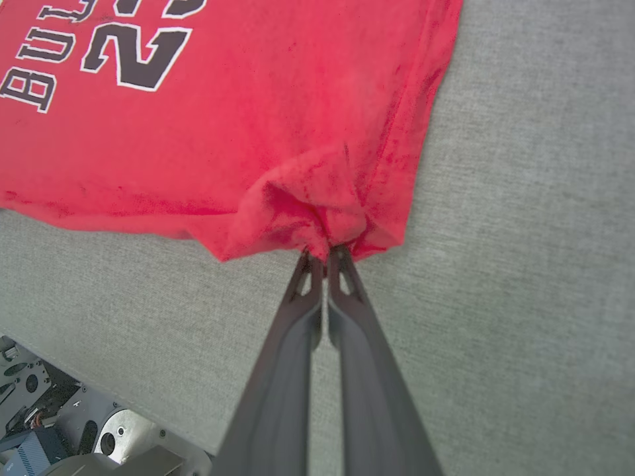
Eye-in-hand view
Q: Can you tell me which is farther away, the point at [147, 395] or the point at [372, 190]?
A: The point at [147, 395]
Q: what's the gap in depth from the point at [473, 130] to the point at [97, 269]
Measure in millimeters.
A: About 52 millimeters
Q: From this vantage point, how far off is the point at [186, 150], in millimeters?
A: About 174 millimeters
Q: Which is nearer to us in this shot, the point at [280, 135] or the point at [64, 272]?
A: The point at [280, 135]
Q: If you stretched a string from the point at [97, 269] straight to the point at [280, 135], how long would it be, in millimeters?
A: About 138 millimeters
